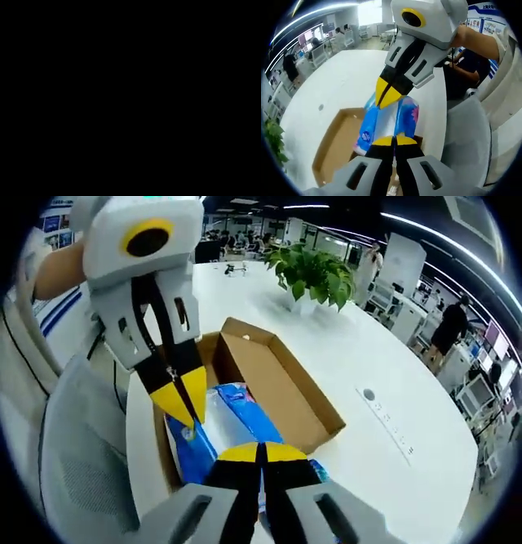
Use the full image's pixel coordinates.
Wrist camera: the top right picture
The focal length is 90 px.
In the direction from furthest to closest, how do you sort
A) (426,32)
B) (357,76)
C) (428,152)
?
(357,76) > (428,152) > (426,32)

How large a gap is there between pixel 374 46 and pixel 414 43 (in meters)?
3.409

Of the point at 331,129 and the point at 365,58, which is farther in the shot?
the point at 365,58

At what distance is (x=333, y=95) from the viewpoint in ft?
1.288

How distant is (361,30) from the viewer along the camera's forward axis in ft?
10.461

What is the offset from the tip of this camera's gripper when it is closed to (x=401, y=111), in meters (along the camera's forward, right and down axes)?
(0.017, 0.013, -0.027)

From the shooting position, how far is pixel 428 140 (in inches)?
10.37

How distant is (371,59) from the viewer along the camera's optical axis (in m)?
0.625

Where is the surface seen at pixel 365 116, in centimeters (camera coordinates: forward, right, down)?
(13.9, -5.0, 3.2)

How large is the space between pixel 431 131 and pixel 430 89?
8.70 inches

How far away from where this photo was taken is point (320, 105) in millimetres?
345

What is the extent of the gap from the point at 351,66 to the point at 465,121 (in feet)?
2.471

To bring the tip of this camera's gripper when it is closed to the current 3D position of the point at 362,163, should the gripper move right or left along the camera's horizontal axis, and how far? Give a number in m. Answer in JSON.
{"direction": "left", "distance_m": 0.022}

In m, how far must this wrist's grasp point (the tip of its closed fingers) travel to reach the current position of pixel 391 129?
0.007

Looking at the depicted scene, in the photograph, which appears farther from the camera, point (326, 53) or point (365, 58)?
point (326, 53)

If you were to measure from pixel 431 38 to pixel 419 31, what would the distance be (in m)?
0.016

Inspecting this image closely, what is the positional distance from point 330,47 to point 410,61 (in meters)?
4.085

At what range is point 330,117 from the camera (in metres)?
0.310

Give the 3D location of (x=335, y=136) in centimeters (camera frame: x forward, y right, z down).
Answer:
(24.4, -22.4, 14.8)

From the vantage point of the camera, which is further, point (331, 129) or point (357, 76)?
point (357, 76)

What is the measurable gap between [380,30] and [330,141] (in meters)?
5.037

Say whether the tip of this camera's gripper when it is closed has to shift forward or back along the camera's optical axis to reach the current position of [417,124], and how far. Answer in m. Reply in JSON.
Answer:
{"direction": "forward", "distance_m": 0.181}

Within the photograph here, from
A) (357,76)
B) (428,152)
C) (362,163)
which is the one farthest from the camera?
(357,76)

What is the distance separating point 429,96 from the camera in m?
0.390

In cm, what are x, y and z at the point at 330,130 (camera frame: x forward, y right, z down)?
(23.8, -23.9, 12.3)

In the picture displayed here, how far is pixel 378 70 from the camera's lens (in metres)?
0.516

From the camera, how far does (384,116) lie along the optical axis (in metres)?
0.136
